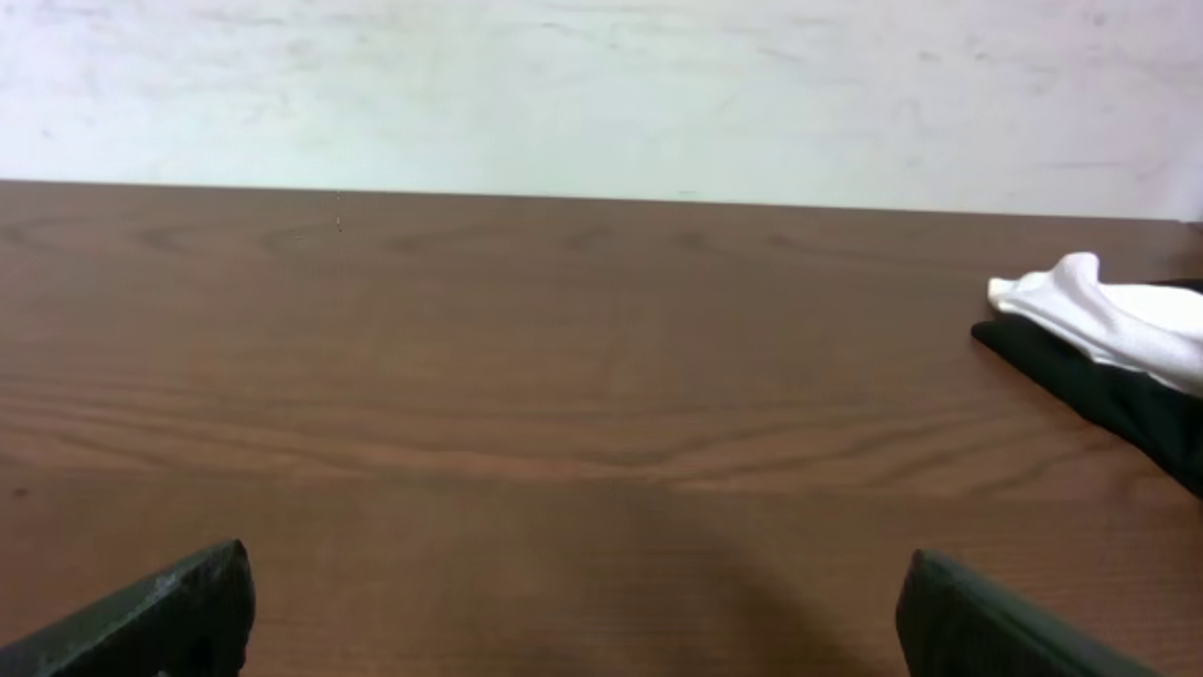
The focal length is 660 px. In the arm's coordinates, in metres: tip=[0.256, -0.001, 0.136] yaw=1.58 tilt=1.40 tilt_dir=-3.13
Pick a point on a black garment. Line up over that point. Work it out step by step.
Black garment: pixel (1165, 421)
Going straight down, the gripper lands: below the image
Offset right in the image: about 0.306 m
Offset up in the image: about 0.209 m
Image right, in the arm's axes = (cos(yaw), sin(yaw)) = (cos(1.58), sin(1.58)) = (-0.009, 1.000)
Image up, in the arm's axes = (-sin(yaw), cos(yaw)) = (-1.000, -0.009)
Move = offset right * image right + offset up * image up = 0.306 * (-0.009, 1.000) + 0.209 * (-1.000, -0.009) = (-0.212, 0.304) m
New position = tip + move = (0.256, -0.001) + (-0.212, 0.304) = (0.044, 0.303) m
Distance to move = sqrt((-0.212)^2 + 0.304^2) = 0.371 m
Lined up to begin with (within 0.02 m)? 0.371 >= 0.02, so no
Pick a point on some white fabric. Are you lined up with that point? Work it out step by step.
White fabric: pixel (1153, 330)
Going straight down, the gripper lands: below the image
Offset right in the image: about 0.318 m
Offset up in the image: about 0.255 m
Image right, in the arm's axes = (cos(yaw), sin(yaw)) = (cos(1.58), sin(1.58)) = (-0.009, 1.000)
Image up, in the arm's axes = (-sin(yaw), cos(yaw)) = (-1.000, -0.009)
Move = offset right * image right + offset up * image up = 0.318 * (-0.009, 1.000) + 0.255 * (-1.000, -0.009) = (-0.258, 0.316) m
New position = tip + move = (0.256, -0.001) + (-0.258, 0.316) = (-0.002, 0.315) m
Distance to move = sqrt((-0.258)^2 + 0.316^2) = 0.408 m
Lined up (within 0.02 m)? 0.408 >= 0.02, so no
